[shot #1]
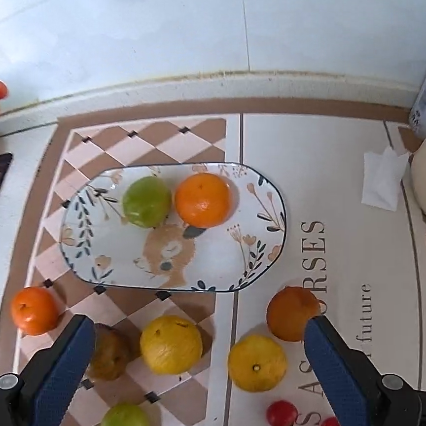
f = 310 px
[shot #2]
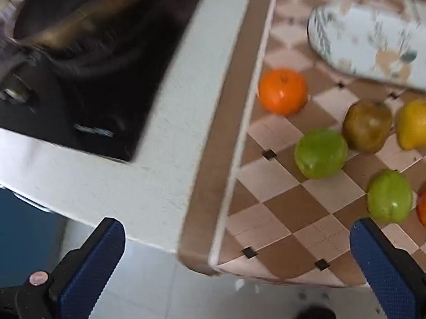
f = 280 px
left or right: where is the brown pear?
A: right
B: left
A: right
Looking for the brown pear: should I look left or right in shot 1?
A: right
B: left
B: left
